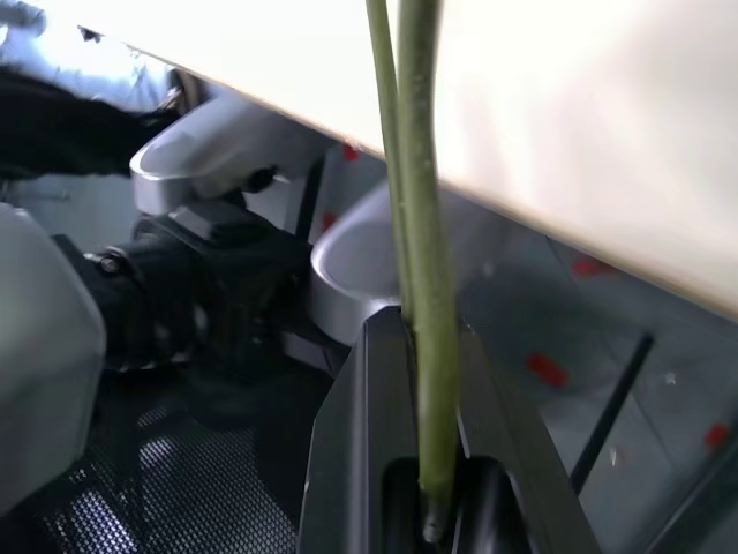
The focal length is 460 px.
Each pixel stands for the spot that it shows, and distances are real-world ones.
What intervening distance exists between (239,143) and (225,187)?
43 millimetres

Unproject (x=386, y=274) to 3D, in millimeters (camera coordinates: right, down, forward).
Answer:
(13, -2, 283)

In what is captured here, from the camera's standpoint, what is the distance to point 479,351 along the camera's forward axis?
0.073 metres

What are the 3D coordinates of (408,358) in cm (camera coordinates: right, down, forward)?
(0.7, 1.3, 7.2)

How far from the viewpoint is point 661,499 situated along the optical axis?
0.845 m

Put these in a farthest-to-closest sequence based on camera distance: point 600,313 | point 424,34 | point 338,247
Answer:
point 600,313, point 338,247, point 424,34

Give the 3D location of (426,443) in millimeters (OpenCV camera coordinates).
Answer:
(8, 22, 61)

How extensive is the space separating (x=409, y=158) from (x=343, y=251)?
0.774 ft

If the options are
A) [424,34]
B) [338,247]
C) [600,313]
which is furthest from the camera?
[600,313]

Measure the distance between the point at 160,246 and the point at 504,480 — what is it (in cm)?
26.4

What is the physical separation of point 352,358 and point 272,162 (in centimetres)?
40.8

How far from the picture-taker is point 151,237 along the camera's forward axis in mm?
283

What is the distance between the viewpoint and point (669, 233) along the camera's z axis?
0.100m

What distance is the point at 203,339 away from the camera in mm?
286

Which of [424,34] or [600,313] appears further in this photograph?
[600,313]

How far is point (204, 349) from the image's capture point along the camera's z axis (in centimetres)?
28.9

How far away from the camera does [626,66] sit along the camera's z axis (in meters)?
0.093

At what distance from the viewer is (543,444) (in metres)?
0.062

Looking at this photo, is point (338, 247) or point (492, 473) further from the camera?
point (338, 247)

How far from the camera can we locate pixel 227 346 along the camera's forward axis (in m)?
0.293

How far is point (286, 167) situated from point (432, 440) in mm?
442

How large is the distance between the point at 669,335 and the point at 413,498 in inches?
35.56
